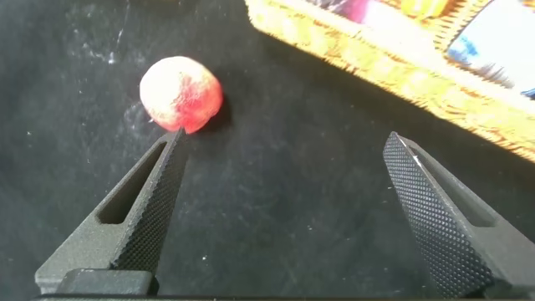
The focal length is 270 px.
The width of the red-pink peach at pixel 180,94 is 6.9 centimetres.
